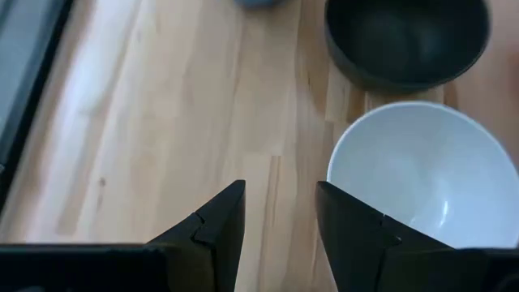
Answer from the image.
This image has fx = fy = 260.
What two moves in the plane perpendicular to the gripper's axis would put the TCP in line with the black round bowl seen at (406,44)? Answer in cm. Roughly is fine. Right by 16 cm, then up by 7 cm.
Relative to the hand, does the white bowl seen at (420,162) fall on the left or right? Right.
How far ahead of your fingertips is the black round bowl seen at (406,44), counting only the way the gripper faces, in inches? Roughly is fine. 9 in.
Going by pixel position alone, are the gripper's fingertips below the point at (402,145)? Yes.
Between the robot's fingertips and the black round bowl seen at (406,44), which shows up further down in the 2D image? The robot's fingertips.
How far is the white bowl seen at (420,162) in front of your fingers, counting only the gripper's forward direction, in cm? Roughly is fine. 15 cm.
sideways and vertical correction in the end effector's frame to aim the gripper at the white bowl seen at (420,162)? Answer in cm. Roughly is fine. Right by 15 cm, then down by 5 cm.
